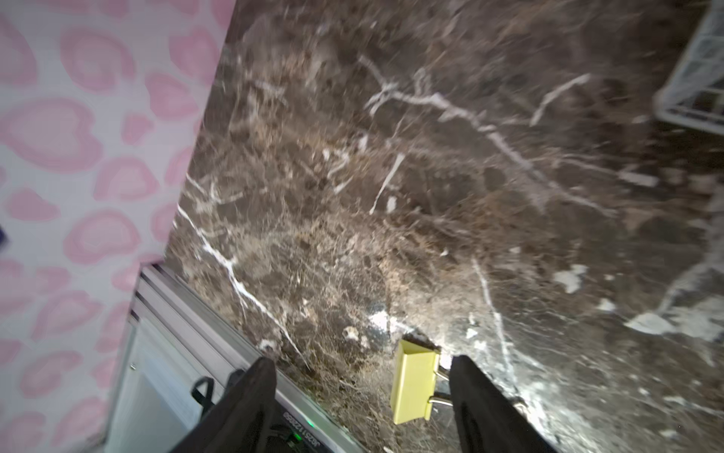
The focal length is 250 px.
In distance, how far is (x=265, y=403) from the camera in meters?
0.09

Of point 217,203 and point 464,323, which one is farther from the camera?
point 217,203

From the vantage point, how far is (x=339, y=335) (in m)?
0.24

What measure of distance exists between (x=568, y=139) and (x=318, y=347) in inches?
10.27

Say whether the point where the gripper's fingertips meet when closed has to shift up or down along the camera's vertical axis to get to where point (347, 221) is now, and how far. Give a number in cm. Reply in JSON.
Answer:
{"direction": "up", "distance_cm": 5.6}

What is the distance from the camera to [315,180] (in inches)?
10.11

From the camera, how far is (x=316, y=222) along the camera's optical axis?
255mm

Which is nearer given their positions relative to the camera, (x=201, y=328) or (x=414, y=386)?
(x=414, y=386)

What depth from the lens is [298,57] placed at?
0.882 feet

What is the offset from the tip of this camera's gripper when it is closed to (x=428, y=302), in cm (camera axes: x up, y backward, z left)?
(-0.7, -11.4, -5.7)

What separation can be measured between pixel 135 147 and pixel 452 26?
37.7 cm

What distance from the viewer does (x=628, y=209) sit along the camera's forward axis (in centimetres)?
16.1

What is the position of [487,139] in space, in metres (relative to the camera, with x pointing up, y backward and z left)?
(0.063, -0.195, -0.099)

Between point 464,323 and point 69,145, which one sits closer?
point 464,323

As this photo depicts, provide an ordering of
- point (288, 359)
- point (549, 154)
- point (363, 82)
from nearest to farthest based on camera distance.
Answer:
point (549, 154) < point (363, 82) < point (288, 359)

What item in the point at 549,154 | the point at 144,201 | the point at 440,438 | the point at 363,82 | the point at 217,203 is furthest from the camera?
the point at 144,201

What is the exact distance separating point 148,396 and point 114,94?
1.216 feet

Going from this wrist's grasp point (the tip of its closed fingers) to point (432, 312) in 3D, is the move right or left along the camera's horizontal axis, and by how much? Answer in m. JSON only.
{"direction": "right", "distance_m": 0.060}

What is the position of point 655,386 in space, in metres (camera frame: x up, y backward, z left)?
(-0.090, -0.154, -0.181)

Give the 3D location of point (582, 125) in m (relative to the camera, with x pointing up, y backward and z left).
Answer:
(0.064, -0.171, -0.152)

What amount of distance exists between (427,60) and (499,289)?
0.18 metres

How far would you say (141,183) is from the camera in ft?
1.10

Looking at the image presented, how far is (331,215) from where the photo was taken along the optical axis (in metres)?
0.25

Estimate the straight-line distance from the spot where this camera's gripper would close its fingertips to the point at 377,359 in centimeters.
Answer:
14.4

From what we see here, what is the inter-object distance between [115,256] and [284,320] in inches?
10.50

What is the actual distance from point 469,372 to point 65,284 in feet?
1.50

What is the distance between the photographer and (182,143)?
0.35m
